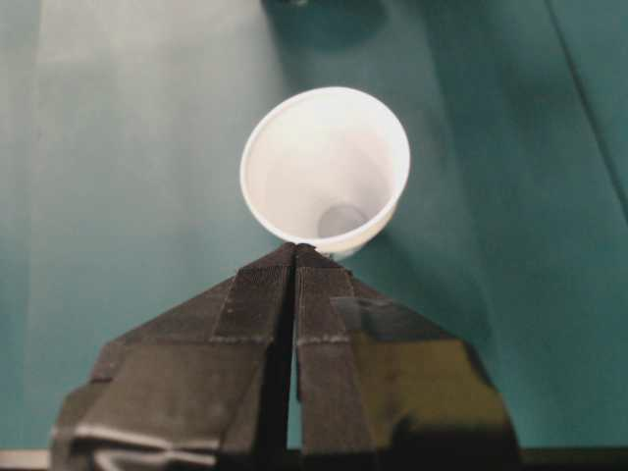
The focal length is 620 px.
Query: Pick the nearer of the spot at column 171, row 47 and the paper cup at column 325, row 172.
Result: The paper cup at column 325, row 172 is nearer.
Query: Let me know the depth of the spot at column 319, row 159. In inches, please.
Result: The depth is 13 inches.
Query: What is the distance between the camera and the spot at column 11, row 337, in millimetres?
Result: Looks like 352 millimetres.
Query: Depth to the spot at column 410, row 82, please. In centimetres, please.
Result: Somewhere near 37 centimetres.
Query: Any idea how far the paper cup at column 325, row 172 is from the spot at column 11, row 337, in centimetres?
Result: My estimate is 20 centimetres.
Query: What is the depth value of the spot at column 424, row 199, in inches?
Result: 14 inches, roughly.
